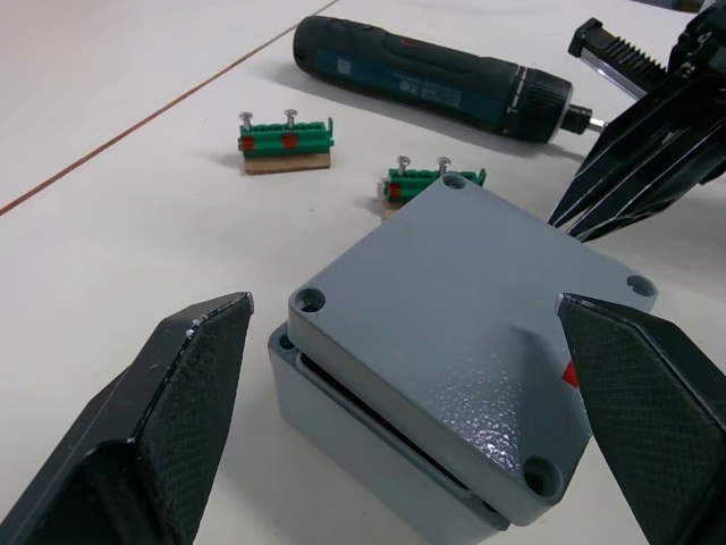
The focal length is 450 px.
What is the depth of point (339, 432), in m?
0.121
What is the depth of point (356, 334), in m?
0.103
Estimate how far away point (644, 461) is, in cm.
7.0
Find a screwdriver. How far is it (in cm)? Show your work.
Position in the image: (438, 80)
Opposite edges: (293, 42), (567, 115)
Span in the image = √((567 − 293)² + (115 − 42)²) = 284 px
Real span ≈ 17.0 cm
Depth = focal length × real span / span in the image = 450 × 17.0 / 284 = 26.9 cm
